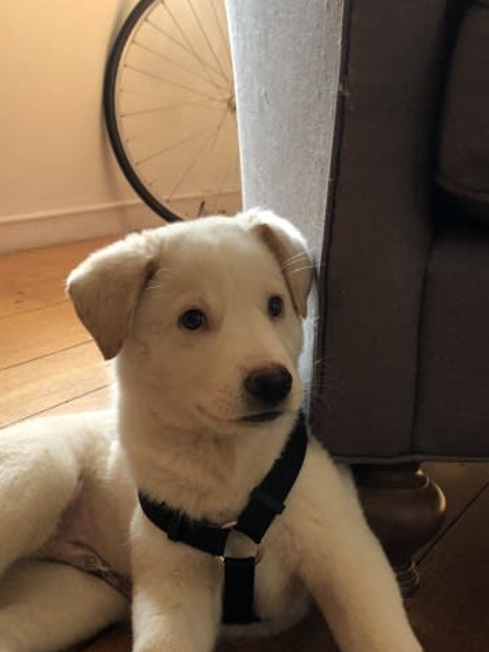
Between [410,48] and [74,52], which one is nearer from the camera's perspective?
[410,48]

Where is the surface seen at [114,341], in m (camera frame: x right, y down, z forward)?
(-0.15, 0.02, 1.16)

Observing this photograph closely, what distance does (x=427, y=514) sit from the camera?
1300 millimetres

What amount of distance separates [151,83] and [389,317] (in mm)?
3201

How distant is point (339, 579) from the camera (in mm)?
1128

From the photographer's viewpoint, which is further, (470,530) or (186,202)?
(186,202)

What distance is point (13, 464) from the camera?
4.20ft

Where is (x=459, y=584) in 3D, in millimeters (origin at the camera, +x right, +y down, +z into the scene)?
(299, 361, 1432)

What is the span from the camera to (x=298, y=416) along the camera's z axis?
4.09ft

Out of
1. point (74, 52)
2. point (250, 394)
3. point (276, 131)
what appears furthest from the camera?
point (74, 52)

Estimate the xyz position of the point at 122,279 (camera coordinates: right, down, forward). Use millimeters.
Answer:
(-137, -52, 1156)

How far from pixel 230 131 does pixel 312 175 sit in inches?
134

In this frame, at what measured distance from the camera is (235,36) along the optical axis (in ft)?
5.68

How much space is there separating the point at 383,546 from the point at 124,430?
14.4 inches

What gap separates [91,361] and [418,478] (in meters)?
1.23

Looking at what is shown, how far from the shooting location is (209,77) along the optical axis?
4461 mm

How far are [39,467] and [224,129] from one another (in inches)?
137

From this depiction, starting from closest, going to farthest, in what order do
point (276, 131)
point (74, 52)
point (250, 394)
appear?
point (250, 394) < point (276, 131) < point (74, 52)

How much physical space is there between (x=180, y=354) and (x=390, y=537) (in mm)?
379

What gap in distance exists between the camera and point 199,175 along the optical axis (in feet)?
15.0

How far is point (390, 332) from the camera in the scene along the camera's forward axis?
1216 mm

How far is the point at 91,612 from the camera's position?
4.12ft

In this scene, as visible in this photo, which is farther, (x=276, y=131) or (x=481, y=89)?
(x=276, y=131)
